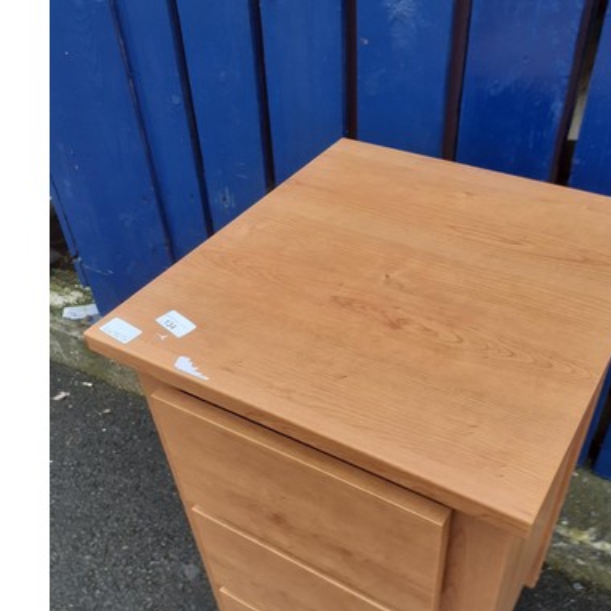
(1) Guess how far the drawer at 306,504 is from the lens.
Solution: 1.095 m
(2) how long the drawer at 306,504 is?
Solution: 0.377 m
